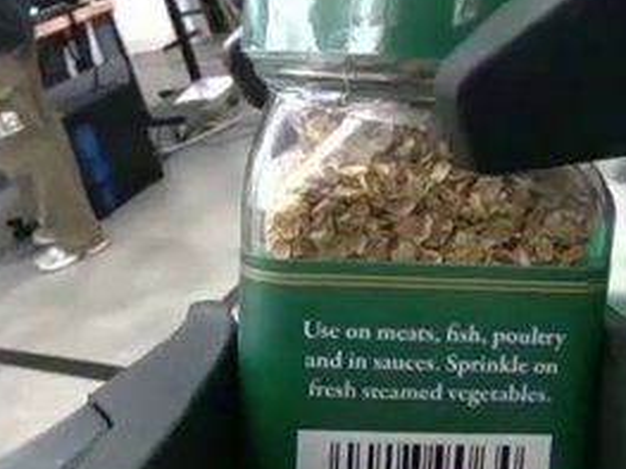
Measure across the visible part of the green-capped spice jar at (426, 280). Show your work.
True size ≈ 4.0 cm
Opposite edges: (239, 280), (605, 280)
Size in the image = 605 - 239 = 366 px
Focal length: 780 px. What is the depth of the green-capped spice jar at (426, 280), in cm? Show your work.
Distance from the camera = focal length × true size / size in the image = 780 × 4.0 / 366 = 8.5 cm
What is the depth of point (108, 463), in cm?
6.2
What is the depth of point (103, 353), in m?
2.70
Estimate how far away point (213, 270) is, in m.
3.07
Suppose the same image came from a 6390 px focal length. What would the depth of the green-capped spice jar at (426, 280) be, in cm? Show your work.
Distance from the camera = focal length × true size / size in the image = 6390 × 4.0 / 366 = 69.8 cm
